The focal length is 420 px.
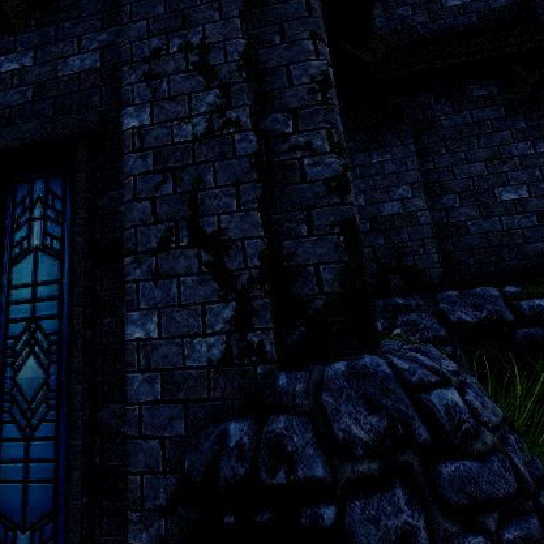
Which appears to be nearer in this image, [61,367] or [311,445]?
[311,445]

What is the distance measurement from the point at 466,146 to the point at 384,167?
3.72 feet

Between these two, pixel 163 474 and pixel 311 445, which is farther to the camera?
pixel 163 474

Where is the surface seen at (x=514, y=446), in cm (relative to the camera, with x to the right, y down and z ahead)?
(117, 83, 235)

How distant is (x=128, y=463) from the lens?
2591mm

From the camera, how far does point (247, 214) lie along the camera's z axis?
8.68 feet

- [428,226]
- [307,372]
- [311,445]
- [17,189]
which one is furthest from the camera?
[428,226]

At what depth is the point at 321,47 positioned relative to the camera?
297cm

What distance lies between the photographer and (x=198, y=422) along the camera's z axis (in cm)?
253

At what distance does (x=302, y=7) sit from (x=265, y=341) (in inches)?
97.4

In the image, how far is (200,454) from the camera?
2.40 metres

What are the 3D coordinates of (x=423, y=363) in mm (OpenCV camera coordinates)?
(810, 477, 2497)

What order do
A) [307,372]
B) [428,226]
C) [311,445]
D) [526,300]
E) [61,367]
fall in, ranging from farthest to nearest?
[428,226] > [526,300] > [61,367] > [307,372] > [311,445]

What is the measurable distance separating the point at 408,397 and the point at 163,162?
2037 mm

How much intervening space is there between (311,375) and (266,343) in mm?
297

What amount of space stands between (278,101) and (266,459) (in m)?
2.27

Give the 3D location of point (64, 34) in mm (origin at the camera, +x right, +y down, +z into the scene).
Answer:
(-1846, -2114, 3285)

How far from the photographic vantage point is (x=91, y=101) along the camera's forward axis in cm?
316

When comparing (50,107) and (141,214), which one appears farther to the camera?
(50,107)

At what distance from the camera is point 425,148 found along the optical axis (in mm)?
5778

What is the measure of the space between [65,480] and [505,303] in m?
4.61

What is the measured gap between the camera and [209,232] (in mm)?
2664

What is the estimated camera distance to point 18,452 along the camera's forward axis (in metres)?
2.99
